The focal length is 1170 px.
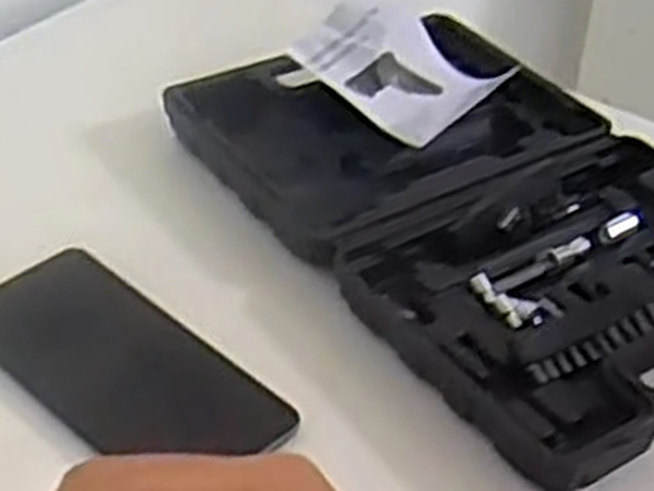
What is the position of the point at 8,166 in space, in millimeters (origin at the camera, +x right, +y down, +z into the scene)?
(-171, -43, 641)

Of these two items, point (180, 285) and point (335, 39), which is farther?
point (335, 39)

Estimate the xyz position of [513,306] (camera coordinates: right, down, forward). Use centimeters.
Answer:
(9.1, 3.0, 56.9)

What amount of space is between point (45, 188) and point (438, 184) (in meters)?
0.21

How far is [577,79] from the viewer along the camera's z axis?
60.99 inches

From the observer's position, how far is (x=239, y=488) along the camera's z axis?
29.8 centimetres

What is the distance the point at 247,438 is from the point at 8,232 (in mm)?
183

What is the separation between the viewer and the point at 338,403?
52.7 cm

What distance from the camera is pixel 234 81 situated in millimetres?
689

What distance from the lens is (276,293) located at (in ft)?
1.93

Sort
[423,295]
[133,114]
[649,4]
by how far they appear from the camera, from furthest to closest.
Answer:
[649,4] → [133,114] → [423,295]

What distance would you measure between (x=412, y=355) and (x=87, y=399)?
14.8cm

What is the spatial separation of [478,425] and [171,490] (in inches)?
9.57

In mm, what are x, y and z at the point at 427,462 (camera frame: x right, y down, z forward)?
(43, 93, 506)

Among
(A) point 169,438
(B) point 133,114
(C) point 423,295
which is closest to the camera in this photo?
(A) point 169,438

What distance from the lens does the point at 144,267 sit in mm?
602

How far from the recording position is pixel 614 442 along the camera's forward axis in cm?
47.0

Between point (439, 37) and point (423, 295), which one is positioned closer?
point (423, 295)

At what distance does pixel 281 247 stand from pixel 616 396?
193mm

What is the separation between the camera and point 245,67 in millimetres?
687

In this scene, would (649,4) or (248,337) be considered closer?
(248,337)

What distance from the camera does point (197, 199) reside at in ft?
2.12

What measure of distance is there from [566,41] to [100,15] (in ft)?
3.02
